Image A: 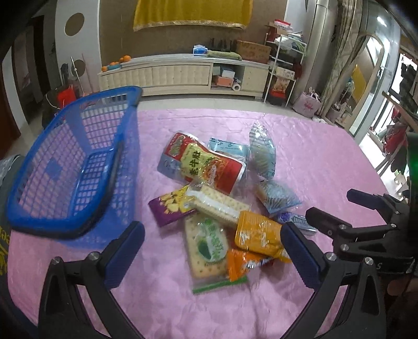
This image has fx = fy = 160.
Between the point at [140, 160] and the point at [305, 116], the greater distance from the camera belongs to the point at [305, 116].
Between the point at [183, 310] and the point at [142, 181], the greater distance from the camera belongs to the point at [142, 181].
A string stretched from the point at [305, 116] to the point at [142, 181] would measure one hundred eighty-five centimetres.
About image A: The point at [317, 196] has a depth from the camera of twenty-seven centimetres.
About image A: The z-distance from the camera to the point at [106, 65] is one hundred twenty-two centimetres.
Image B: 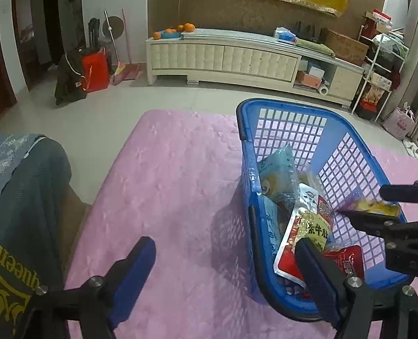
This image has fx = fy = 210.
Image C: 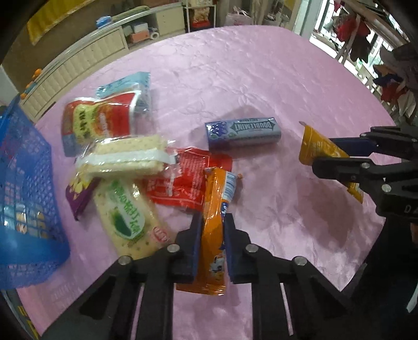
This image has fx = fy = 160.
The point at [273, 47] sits twenty-seven centimetres from the camera.
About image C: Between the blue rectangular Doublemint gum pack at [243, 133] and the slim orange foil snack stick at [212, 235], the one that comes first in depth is the slim orange foil snack stick.
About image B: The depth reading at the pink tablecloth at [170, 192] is thirty-one centimetres.
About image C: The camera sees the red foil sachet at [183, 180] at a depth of fourteen centimetres.
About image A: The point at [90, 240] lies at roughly sixteen centimetres from the camera.
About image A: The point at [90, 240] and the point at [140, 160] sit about eighteen centimetres from each other.
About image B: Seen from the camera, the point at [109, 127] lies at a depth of one hundred fifteen centimetres.
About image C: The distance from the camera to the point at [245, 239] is nine centimetres.
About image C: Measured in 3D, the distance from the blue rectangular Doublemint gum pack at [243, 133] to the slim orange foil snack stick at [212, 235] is ten centimetres.
